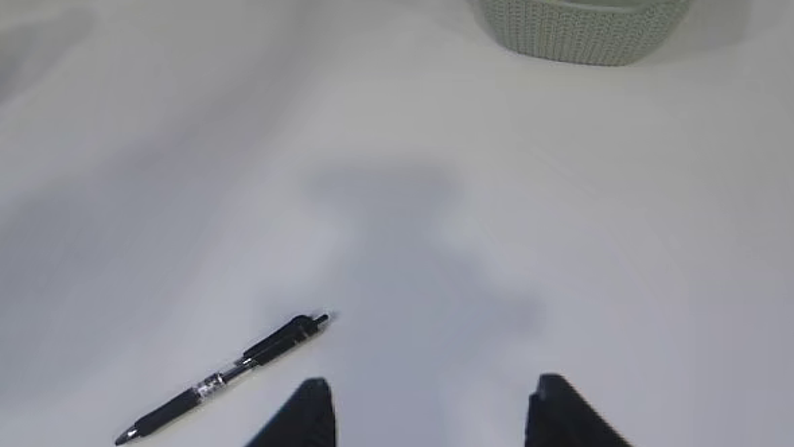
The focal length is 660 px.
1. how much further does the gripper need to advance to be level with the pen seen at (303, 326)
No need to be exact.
27 centimetres
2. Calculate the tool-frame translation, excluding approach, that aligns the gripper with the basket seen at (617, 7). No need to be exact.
right: 12 centimetres and up: 4 centimetres
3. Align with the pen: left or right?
left
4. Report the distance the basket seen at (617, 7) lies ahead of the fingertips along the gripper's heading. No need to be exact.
32 centimetres
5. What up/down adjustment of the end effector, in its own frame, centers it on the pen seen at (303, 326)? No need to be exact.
down: 14 centimetres
